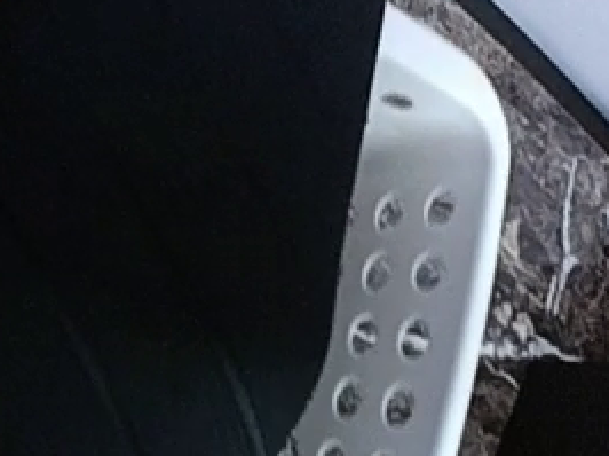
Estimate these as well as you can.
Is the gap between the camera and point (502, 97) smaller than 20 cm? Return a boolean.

False

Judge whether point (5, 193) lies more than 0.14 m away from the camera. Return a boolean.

False

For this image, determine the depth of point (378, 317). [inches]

6.8 in.

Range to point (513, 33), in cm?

32.5 cm.

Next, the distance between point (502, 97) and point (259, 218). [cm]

20.9 cm.

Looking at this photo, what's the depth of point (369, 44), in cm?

13.5 cm.

